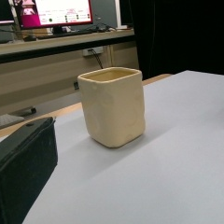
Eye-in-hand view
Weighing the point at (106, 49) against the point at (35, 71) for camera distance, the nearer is the point at (35, 71).
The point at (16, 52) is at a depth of 1.06 metres.
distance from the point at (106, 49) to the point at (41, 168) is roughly 1.67 metres
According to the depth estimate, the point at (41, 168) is 0.08 metres from the camera.
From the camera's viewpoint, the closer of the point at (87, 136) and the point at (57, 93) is the point at (87, 136).
